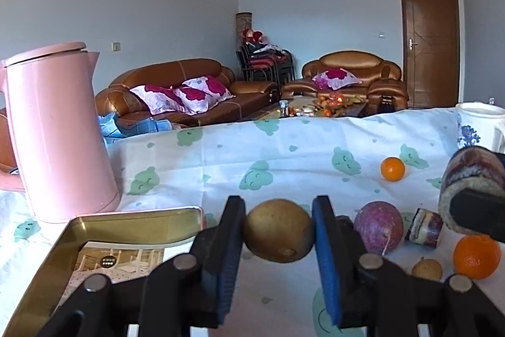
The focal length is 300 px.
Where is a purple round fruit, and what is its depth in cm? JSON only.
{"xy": [378, 228], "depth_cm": 24.3}
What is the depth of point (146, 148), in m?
0.46
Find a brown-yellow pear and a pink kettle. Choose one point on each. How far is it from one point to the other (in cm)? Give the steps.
Brown-yellow pear: pixel (279, 231), depth ≈ 10.1 cm
Pink kettle: pixel (57, 132), depth ≈ 28.9 cm
Gap in the image plane ≈ 26.8 cm
Depth gap = 28.9 − 10.1 = 18.8 cm
Distance = √(gap in the image plane² + depth gap²) = √(26.8² + 18.8²) = 32.7 cm
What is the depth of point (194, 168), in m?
0.45
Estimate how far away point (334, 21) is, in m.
4.25
